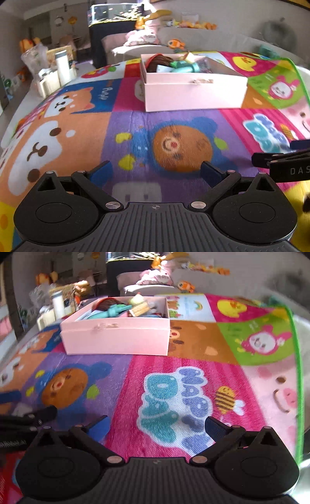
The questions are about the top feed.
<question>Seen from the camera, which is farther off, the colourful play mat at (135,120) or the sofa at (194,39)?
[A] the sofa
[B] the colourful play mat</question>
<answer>A</answer>
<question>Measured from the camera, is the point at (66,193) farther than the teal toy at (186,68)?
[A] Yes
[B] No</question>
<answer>B</answer>
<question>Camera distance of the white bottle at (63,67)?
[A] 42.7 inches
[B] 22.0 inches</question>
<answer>B</answer>
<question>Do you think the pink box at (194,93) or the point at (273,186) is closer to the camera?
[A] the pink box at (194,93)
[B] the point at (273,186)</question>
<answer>B</answer>
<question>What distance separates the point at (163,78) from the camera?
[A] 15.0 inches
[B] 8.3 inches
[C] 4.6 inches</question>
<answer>B</answer>
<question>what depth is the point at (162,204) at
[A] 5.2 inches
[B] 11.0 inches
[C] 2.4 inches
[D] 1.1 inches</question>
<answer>C</answer>
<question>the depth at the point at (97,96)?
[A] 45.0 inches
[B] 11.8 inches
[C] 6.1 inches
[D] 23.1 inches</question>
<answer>B</answer>
